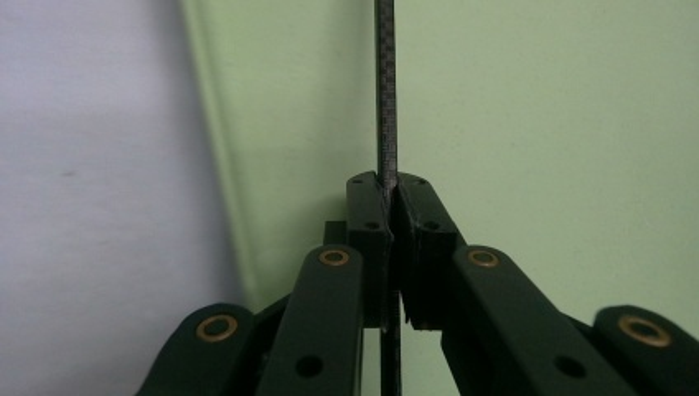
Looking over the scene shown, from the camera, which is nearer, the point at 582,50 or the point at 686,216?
the point at 582,50

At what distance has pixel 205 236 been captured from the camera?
0.320 ft

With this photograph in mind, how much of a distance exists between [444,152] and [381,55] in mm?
47

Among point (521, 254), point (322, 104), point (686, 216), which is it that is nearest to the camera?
point (322, 104)

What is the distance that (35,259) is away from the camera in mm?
82

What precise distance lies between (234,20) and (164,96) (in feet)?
0.10

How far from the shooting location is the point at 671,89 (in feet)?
0.67

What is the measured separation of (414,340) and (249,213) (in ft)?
0.20

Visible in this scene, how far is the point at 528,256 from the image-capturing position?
0.473 feet

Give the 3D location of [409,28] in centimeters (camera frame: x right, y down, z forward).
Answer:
(2.1, -6.0, 12.7)

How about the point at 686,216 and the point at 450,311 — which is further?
the point at 686,216

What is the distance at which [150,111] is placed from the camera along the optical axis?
0.310 feet

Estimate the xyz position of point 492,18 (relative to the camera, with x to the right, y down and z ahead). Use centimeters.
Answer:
(5.8, -7.3, 14.5)

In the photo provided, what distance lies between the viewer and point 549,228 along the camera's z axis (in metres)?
0.15

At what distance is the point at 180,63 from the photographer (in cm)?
9.8

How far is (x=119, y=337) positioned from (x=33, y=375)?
17 mm

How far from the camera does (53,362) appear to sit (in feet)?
0.27

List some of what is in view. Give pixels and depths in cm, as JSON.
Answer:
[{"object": "rod", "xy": [388, 99], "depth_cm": 9.7}]
